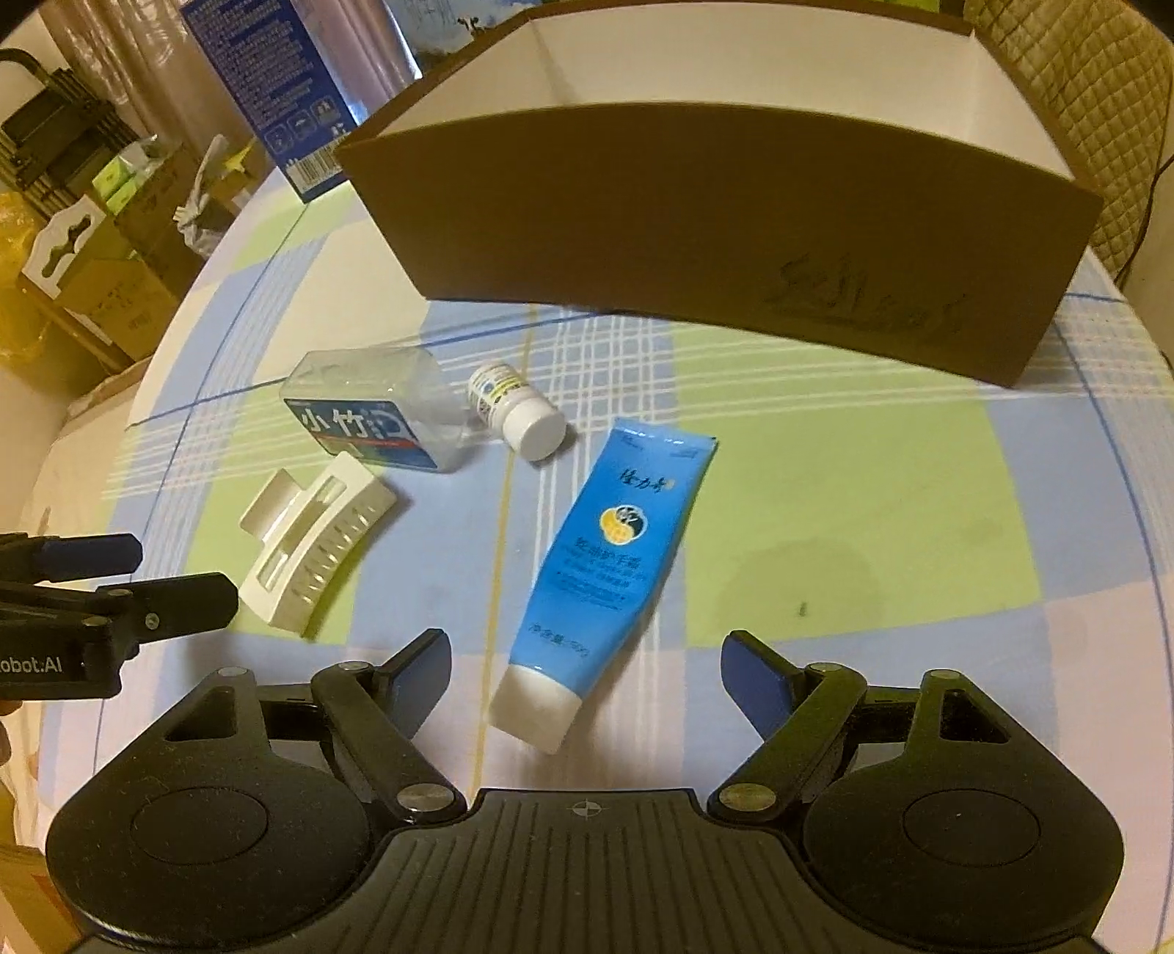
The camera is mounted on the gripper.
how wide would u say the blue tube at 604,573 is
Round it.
4 cm.
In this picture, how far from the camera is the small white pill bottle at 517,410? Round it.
23 cm.
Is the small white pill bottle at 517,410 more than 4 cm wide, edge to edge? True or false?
False.
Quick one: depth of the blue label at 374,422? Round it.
23 cm.
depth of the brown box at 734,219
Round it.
19 cm.
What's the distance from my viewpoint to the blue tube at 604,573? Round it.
20 cm.
